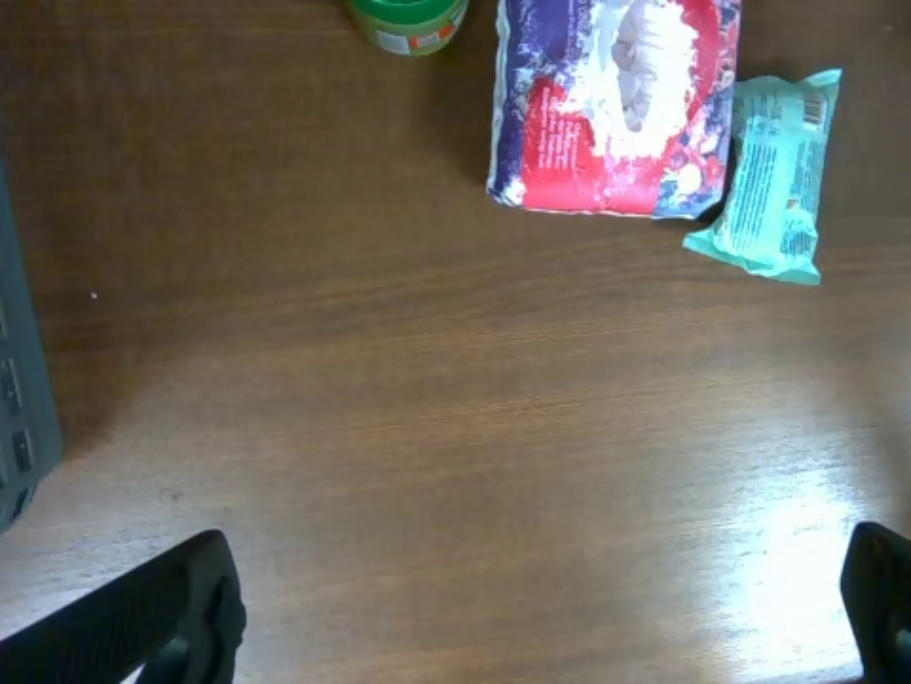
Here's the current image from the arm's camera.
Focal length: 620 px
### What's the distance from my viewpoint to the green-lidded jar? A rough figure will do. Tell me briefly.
Close to 0.29 metres.

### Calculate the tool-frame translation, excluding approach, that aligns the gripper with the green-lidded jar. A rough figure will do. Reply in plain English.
0.06 metres to the left and 0.08 metres up, then it's aligned.

